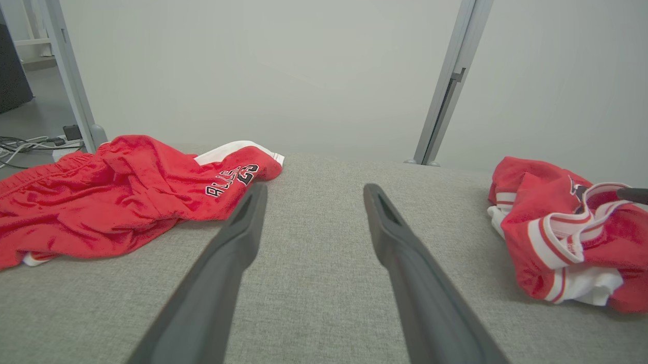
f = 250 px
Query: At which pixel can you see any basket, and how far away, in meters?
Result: I can't tell, because I don't see any basket.
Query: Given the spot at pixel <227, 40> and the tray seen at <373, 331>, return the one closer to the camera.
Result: No tray in view, so I can't say.
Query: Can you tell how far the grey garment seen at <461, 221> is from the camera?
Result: I don't see the grey garment anywhere in the frame.
Query: Need depth of the garment seen at <550, 228> from the camera.
Result: Approx. 0.183m.
